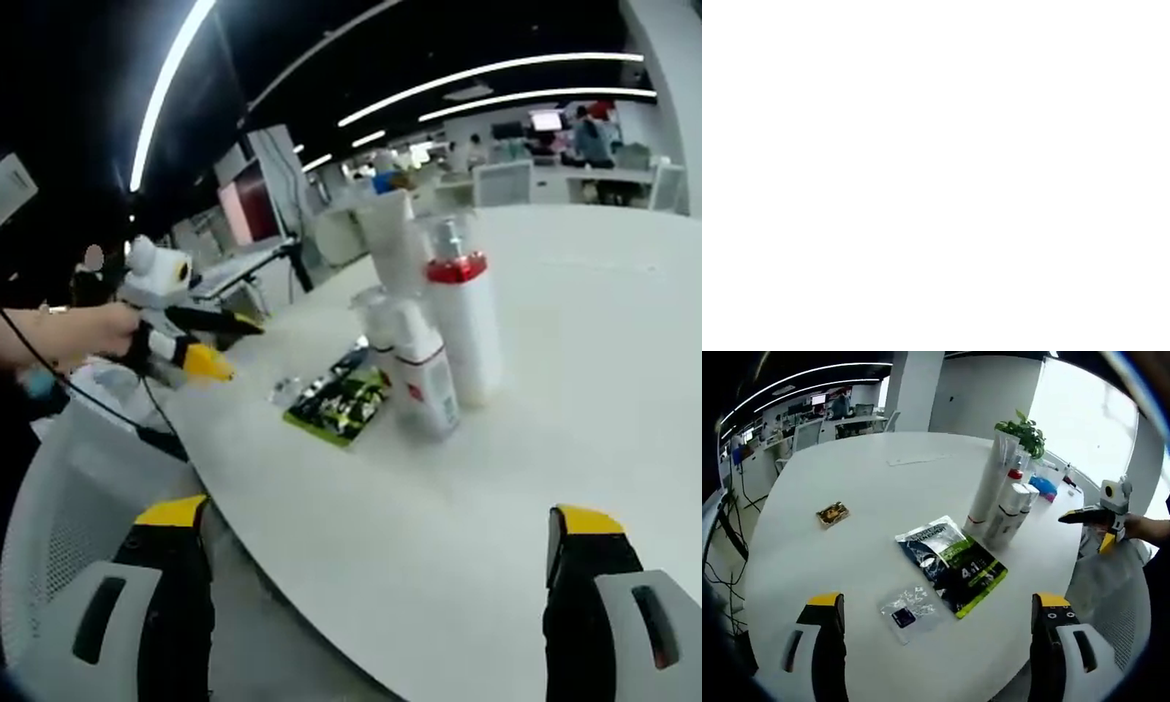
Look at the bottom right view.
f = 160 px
I'd like the distance from the camera to point <818, 443>. Tell me briefly.

Around 1.169 meters.

Please estimate how far point <887, 431> lies from the potted plant at <1022, 430>. Answer in a sentence.

I'd say 1.546 meters.

What is the distance between the camera and the potted plant at <1022, 430>? Tell me briefly.

Depth: 0.758 meters.

how far point <1022, 418> from point <818, 443>
Answer in a sentence.

That's roughly 2.015 meters.

Does the camera see point <922, 530> at a greater distance than point <887, 431>? Yes or no?

no

